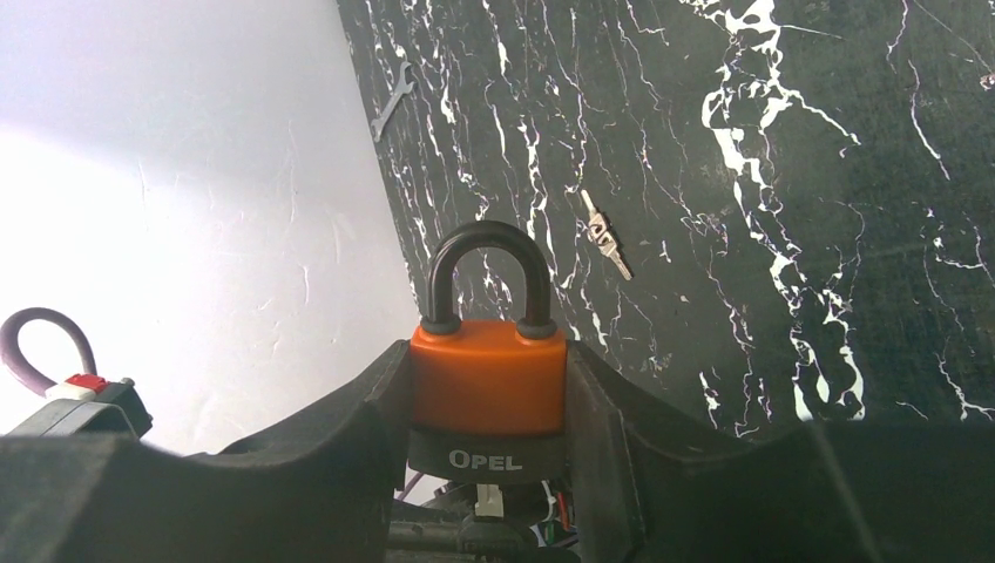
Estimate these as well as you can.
### What's the minimum gripper opening that fits around the padlock at column 488, row 364? Use centimeters. Roughly is fine. Spell it out.
Four centimetres.

### Measure the padlock at column 488, row 364 for me, longest side. Use centimeters. Roughly is fine. Spell it out.
Seven centimetres.

### Which is at less depth: the wrench at column 403, row 88 or the black shackle at column 481, row 233?
The black shackle.

